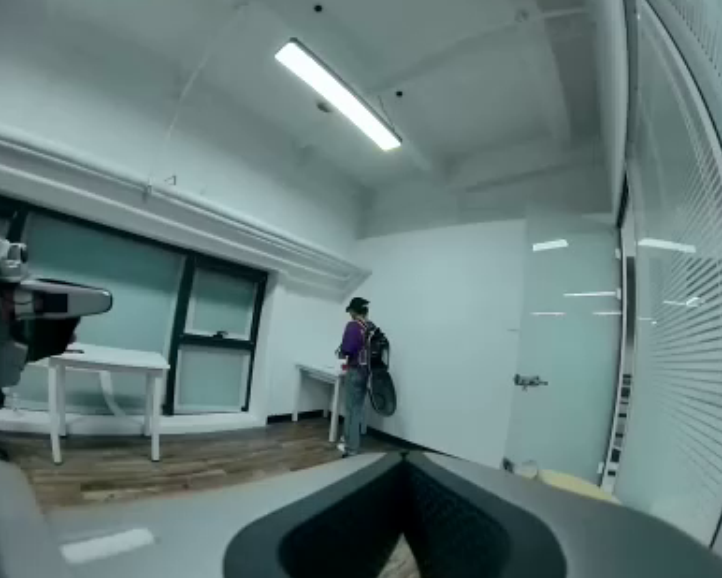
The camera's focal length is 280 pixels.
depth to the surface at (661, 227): 72 cm.
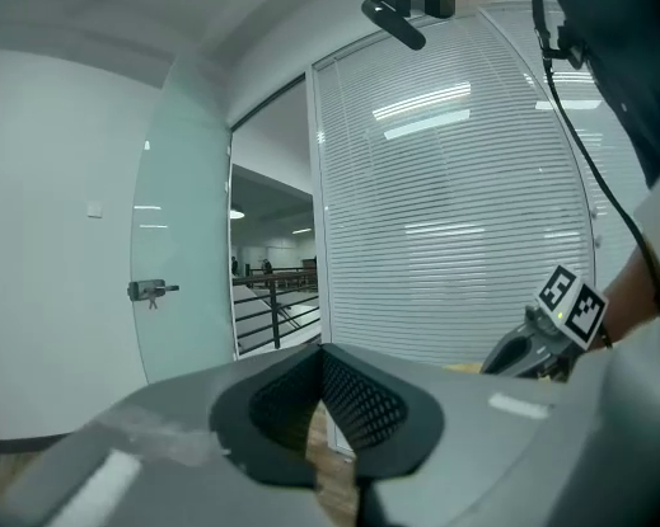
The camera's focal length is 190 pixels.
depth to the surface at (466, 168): 60 cm.
